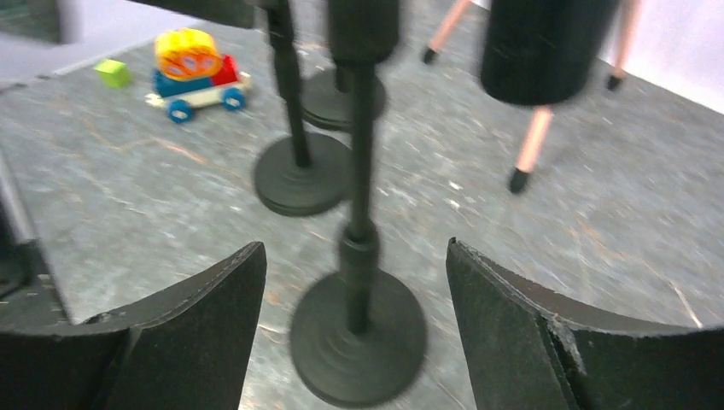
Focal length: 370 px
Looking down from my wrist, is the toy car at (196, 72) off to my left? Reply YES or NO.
YES
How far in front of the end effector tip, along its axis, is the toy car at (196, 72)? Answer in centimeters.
30.1
